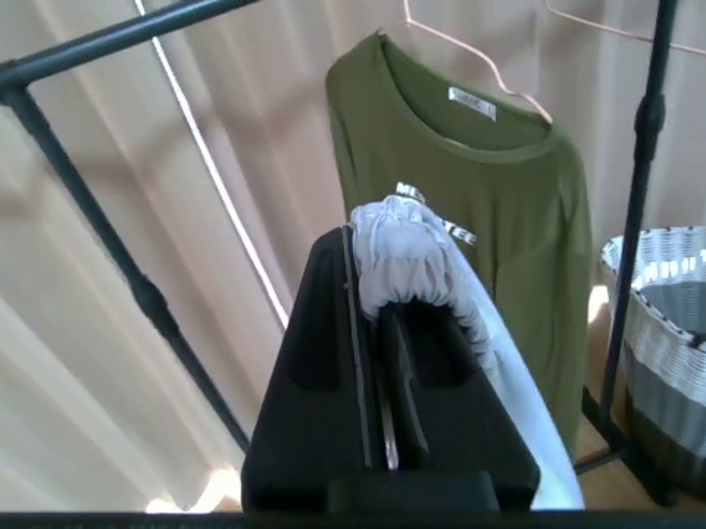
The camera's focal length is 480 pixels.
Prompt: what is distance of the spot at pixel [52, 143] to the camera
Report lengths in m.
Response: 0.429 m.

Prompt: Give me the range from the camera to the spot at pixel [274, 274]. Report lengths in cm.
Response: 86.5 cm.

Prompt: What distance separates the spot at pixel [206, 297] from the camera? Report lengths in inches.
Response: 35.7 in.

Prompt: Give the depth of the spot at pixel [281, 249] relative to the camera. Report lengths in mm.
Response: 858 mm.

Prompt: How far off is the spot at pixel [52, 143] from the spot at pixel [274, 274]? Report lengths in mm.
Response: 475 mm.

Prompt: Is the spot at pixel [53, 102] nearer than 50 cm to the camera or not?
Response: No.

